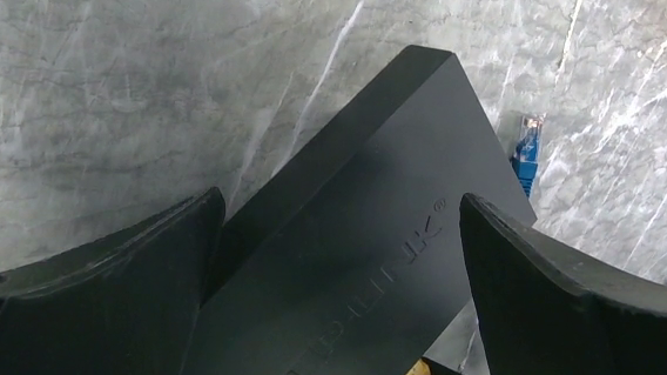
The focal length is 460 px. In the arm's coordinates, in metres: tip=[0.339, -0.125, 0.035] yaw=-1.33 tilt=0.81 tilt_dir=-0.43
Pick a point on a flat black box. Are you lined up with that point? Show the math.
Flat black box: pixel (357, 262)
Where the gripper would land if it went straight down: (337, 201)
Gap right in the picture ≈ 0.007 m
Gap up in the picture ≈ -0.024 m
Picture right, in the arm's axes = (cos(yaw), sin(yaw)) = (cos(-1.33), sin(-1.33)) = (0.238, -0.971)
Picture up, in the arm's axes = (-sin(yaw), cos(yaw)) = (0.971, 0.238)
Move = gap right · picture right + gap up · picture up = 0.007 · (0.238, -0.971) + (-0.024) · (0.971, 0.238) = (-0.022, -0.013) m
New position = tip + move = (0.339, -0.125) + (-0.022, -0.013) = (0.317, -0.138) m
Distance to move = √((-0.022)² + (-0.013)²) = 0.026 m
Lined up (within 0.02 m)? 0.026 ≥ 0.02, so no
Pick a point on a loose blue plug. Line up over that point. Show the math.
Loose blue plug: pixel (525, 149)
Where the gripper would land if it went straight down: (337, 201)
Gap right in the picture ≈ 0.111 m
Gap up in the picture ≈ -0.004 m
Picture right, in the arm's axes = (cos(yaw), sin(yaw)) = (cos(-1.33), sin(-1.33)) = (0.238, -0.971)
Picture up, in the arm's axes = (-sin(yaw), cos(yaw)) = (0.971, 0.238)
Move = gap right · picture right + gap up · picture up = 0.111 · (0.238, -0.971) + (-0.004) · (0.971, 0.238) = (0.023, -0.109) m
New position = tip + move = (0.339, -0.125) + (0.023, -0.109) = (0.362, -0.234) m
Distance to move = √(0.023² + (-0.109)²) = 0.111 m
Lined up before moving (within 0.02 m)? 0.111 ≥ 0.02, so no
